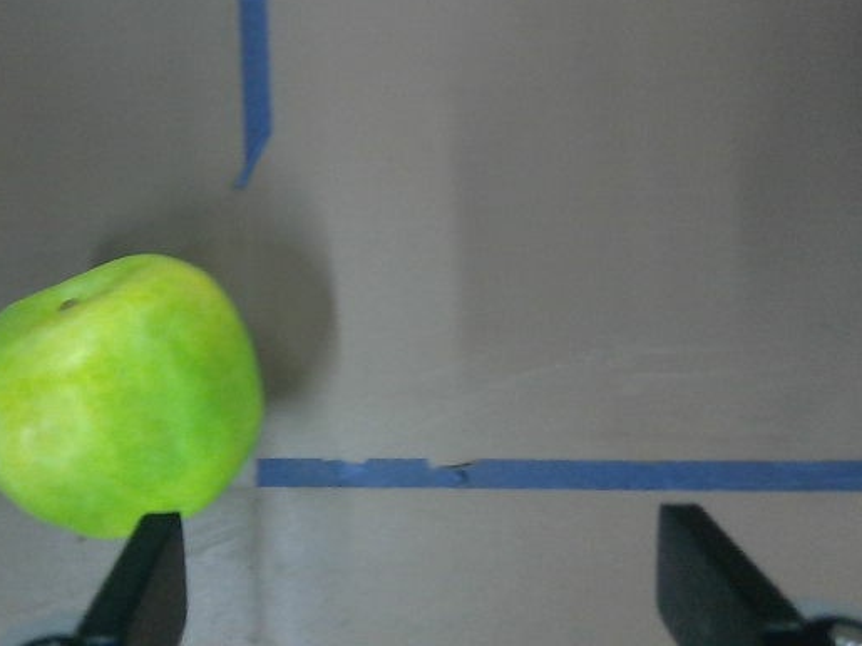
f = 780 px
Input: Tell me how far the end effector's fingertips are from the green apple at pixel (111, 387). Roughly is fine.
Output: 9 centimeters
